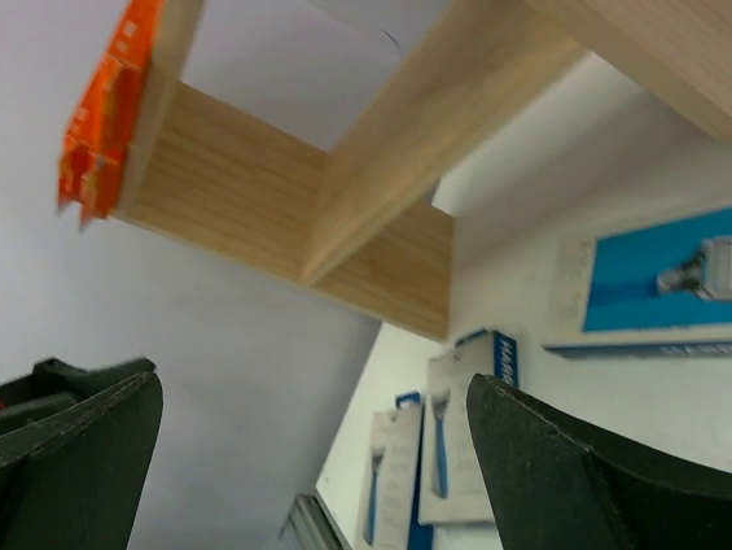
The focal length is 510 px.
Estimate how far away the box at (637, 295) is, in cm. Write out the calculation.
Real size ≈ 11.2 cm
Edges: (636, 221), (638, 354)
Apparent size = √((638 − 636)² + (354 − 221)²) = 133 px
Depth = focal length × real size / apparent size = 510 × 11.2 / 133 = 42.9 cm
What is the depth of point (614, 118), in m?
0.53
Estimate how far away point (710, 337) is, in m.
0.34
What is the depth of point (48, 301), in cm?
71.4
